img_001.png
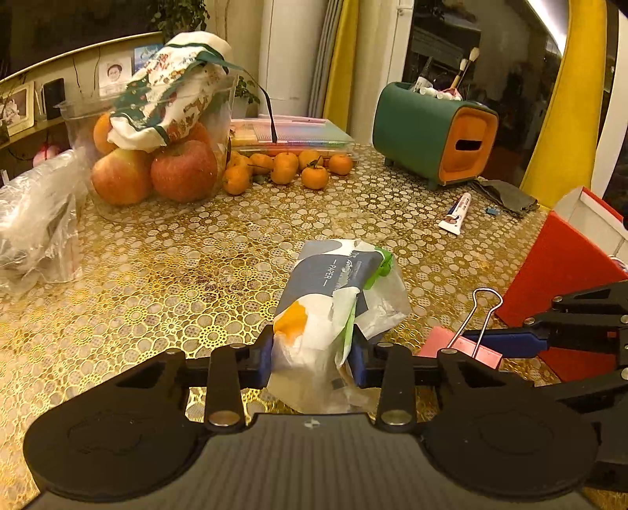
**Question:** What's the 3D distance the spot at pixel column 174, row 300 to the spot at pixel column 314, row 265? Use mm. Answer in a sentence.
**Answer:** It comes to 122 millimetres.

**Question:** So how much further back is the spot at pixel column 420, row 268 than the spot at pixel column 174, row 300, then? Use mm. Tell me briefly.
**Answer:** 59 millimetres, approximately.

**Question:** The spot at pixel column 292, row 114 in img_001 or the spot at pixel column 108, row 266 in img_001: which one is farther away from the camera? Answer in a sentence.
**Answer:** That would be the spot at pixel column 292, row 114 in img_001.

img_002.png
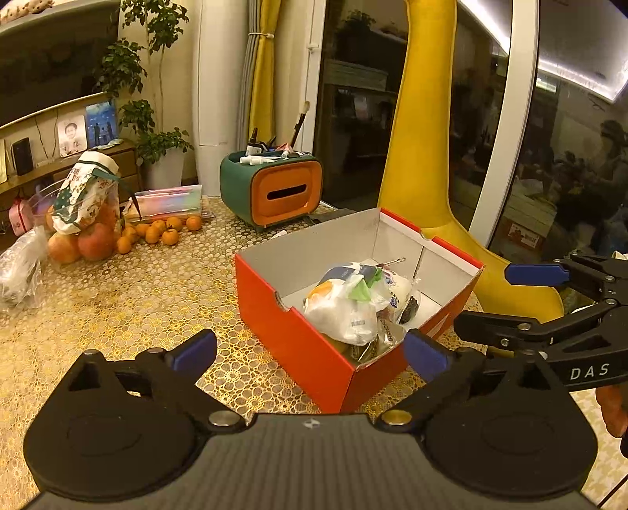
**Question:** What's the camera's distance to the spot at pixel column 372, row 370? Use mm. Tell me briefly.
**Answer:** Depth: 247 millimetres.

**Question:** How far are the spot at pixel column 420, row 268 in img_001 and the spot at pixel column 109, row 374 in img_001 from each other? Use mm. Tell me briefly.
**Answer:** Best guess: 276 millimetres.

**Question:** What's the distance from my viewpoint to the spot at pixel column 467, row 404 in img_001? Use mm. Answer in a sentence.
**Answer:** The spot at pixel column 467, row 404 in img_001 sits about 59 millimetres away.

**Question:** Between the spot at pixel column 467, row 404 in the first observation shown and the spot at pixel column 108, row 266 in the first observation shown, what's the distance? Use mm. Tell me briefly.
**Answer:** approx 286 millimetres

